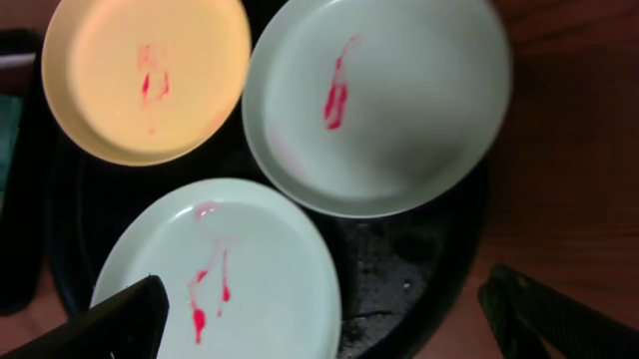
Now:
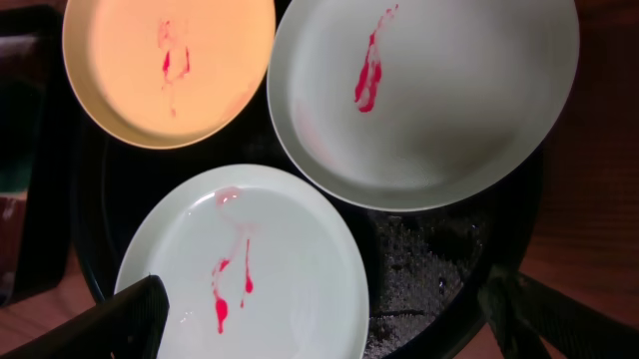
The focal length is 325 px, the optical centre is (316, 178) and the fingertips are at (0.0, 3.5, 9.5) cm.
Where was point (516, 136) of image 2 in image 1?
[465, 147]
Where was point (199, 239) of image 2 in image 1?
[177, 252]
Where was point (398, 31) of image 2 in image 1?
[363, 56]
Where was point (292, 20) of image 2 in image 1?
[265, 47]
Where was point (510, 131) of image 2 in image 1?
[460, 143]
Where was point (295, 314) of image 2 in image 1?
[271, 321]
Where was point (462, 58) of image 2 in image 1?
[418, 79]
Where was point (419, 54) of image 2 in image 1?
[381, 77]
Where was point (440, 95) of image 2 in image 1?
[400, 113]
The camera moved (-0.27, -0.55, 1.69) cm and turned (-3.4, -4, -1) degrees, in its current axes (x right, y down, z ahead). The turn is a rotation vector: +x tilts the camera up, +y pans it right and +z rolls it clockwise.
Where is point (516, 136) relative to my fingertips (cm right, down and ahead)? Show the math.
In image 1: (465, 147)
Lens distortion: small
Without the rotation = (465, 147) rotated by (3.4, 4, 1) degrees = (495, 129)
Parallax in x = 495 - 516 = -21 px
Pixels from centre = 495 - 316 = 179 px
Depth = (focal length × move right - pixels from centre × move ahead) / parallax = (325 × (-0.27) - 179 × 1.69) / (-21) = (-87.75 - 302.51) / (-21) = -390.26 / (-21) = 18.6 cm
Right of the camera ≈ 11.6 cm
Down from the camera ≈ -2.4 cm
Offset = (right, down, depth) - fingertips = (11.6, -2.4, 18.6) - (0.0, 3.5, 9.5) = (11.6, -5.9, 9.1) cm
Between the fingers? no
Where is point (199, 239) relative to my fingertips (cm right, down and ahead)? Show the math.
In image 1: (177, 252)
Lens distortion: small
Without the rotation = (177, 252) rotated by (3.4, 4, 1) degrees = (203, 228)
Parallax in y = 228 - 239 = -11 px
Pixels from centre = 228 - 178 = 50 px
Depth = (focal length × move down - pixels from centre × move ahead) / parallax = (325 × (-0.55) - 50 × 1.69) / (-11) = (-178.75 - 84.5) / (-11) = -263.25 / (-11) = 23.9 cm
Right of the camera = (x - centre x) × depth / focal length = (199 - 316) × 23.9 / 325 = -8.6 cm
Down from the camera = (y - centre y) × depth / focal length = (239 - 178) × 23.9 / 325 = 4.5 cm
Offset = (right, down, depth) - fingertips = (-8.6, 4.5, 23.9) - (0.0, 3.5, 9.5) = (-8.6, 1.0, 14.4) cm
Between the fingers? no
